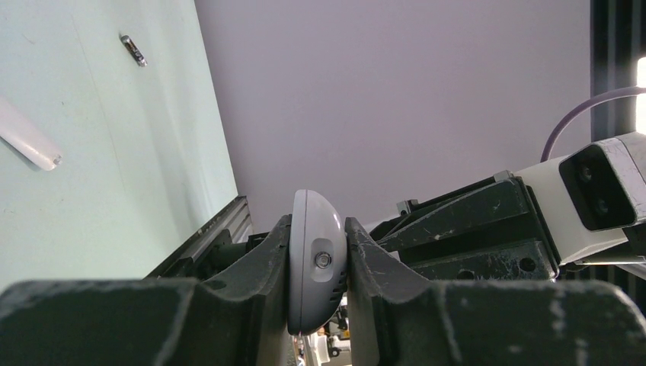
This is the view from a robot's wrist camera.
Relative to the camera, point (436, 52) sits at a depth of 78 cm.
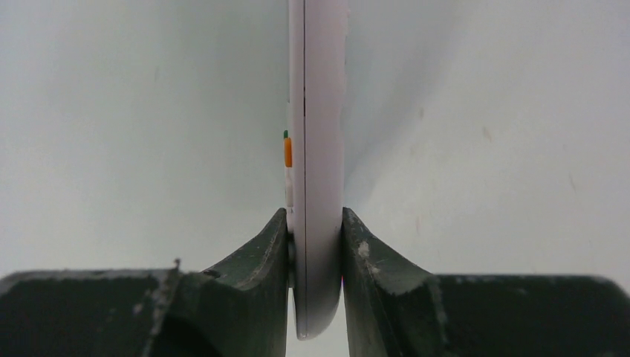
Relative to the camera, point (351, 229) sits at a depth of 11 cm.
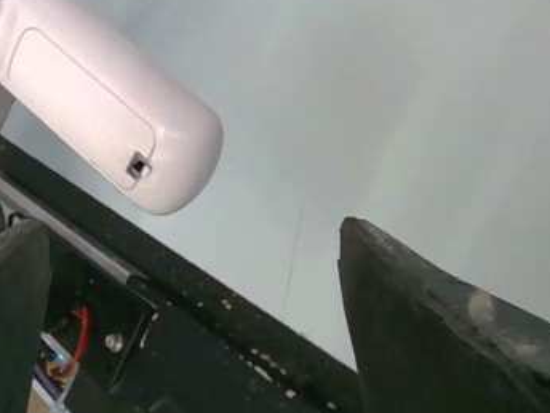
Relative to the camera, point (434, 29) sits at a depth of 44 cm.
